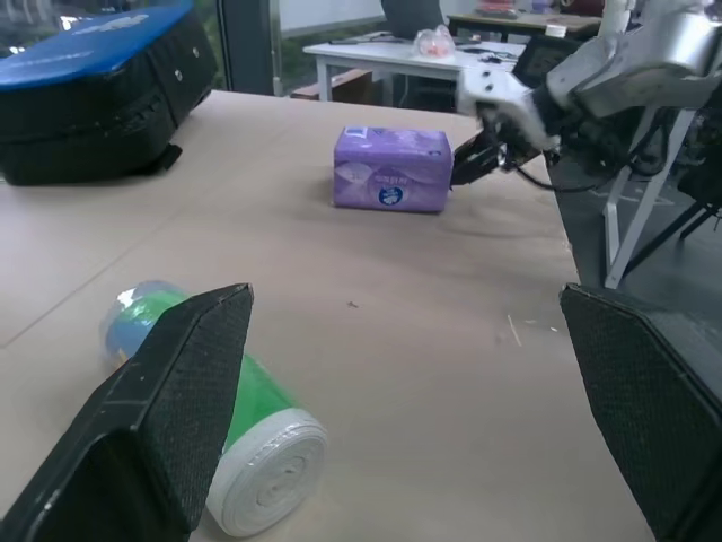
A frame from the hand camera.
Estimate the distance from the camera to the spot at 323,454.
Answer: 177 mm.
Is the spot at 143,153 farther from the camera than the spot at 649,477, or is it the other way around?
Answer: The spot at 143,153.
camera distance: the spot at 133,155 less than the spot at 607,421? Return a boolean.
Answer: False
